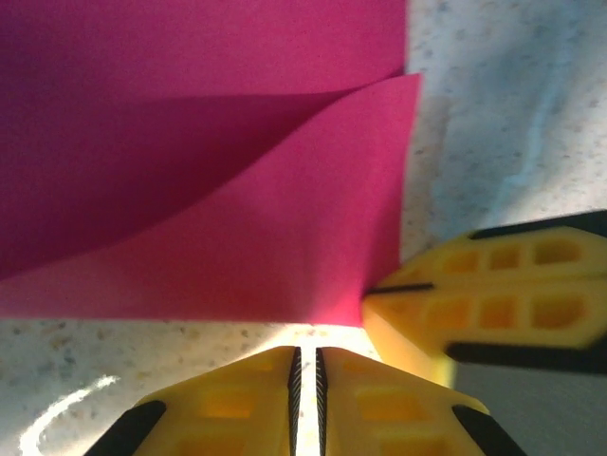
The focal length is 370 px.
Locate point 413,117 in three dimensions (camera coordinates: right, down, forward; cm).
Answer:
(2.7, -2.7, 9.1)

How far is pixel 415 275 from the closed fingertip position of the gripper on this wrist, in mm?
42

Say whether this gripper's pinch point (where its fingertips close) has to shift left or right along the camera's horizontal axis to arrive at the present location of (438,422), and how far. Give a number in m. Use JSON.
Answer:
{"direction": "right", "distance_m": 0.020}

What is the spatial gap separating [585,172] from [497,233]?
10.5cm

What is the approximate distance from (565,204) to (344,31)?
0.539ft

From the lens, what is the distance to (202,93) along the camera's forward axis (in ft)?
0.198

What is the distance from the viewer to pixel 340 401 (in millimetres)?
63

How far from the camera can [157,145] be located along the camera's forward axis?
6.0 cm

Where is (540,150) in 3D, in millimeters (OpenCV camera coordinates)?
(89, -29, 137)

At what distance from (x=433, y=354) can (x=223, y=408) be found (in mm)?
47

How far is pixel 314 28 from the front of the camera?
0.216 feet

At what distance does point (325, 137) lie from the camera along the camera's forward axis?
0.255 feet

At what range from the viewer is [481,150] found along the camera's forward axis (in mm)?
115

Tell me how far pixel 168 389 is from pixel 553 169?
162mm

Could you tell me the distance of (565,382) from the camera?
67 mm

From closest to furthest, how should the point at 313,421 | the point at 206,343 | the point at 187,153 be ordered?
the point at 187,153 < the point at 206,343 < the point at 313,421

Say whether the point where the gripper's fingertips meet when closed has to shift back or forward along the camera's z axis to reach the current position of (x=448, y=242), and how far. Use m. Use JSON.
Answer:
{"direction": "forward", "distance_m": 0.024}

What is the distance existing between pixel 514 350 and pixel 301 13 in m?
0.076

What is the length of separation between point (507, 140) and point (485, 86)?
0.028m

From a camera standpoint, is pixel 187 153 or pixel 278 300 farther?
pixel 278 300

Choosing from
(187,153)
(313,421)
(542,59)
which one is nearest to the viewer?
(187,153)

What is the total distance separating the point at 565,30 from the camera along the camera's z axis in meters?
0.110

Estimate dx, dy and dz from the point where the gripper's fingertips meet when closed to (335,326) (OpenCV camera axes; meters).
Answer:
(0.009, -0.004, 0.022)

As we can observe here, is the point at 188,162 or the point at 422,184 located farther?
the point at 422,184

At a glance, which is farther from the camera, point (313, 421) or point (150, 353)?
point (313, 421)

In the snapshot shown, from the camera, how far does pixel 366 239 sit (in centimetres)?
10.1

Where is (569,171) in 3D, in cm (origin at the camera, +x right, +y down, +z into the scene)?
(11.8, -2.5, 16.1)
